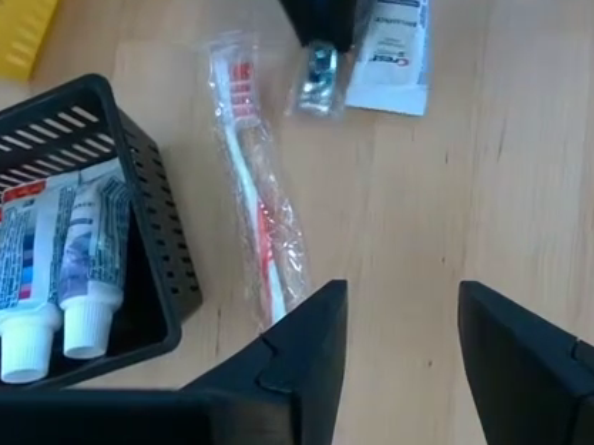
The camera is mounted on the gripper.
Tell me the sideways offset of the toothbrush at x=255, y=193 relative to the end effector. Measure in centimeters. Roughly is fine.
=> 6 centimeters to the left, approximately.
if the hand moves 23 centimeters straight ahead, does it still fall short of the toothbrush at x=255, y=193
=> Nope
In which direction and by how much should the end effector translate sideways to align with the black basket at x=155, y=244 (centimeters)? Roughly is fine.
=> That's 9 centimeters to the left.
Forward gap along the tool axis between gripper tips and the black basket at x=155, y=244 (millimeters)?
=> Approx. 64 millimeters.
